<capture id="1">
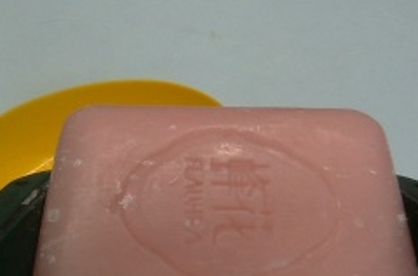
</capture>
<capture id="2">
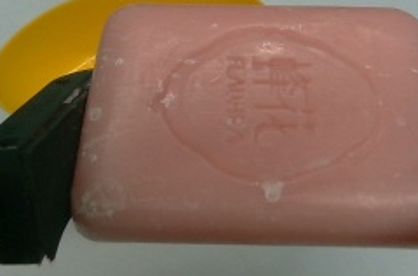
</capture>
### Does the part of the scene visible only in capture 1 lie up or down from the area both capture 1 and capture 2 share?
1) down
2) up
2) up

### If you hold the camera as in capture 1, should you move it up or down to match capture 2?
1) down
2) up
1) down

